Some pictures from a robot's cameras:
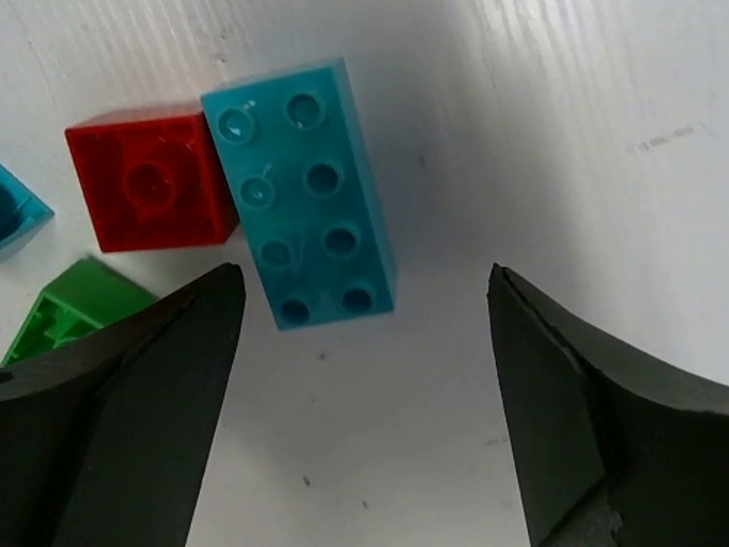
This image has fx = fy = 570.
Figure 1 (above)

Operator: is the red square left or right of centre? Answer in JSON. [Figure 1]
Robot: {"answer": "left"}
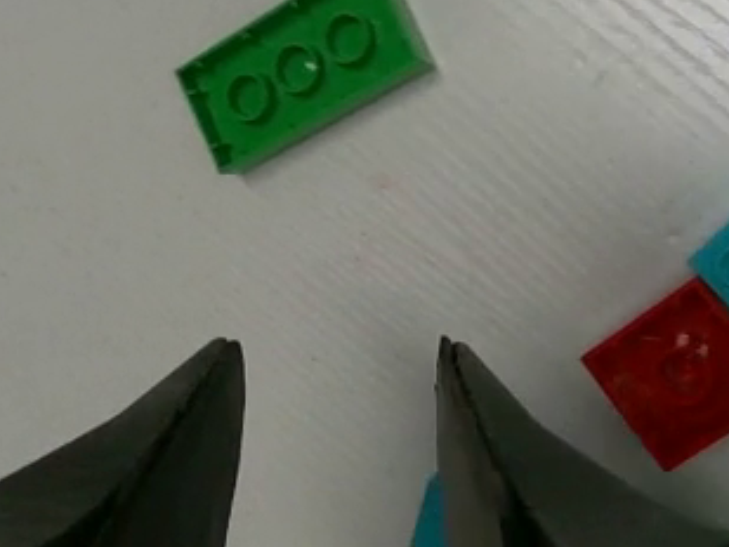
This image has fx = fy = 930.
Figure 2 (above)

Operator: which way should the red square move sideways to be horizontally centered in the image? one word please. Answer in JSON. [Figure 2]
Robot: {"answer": "left"}
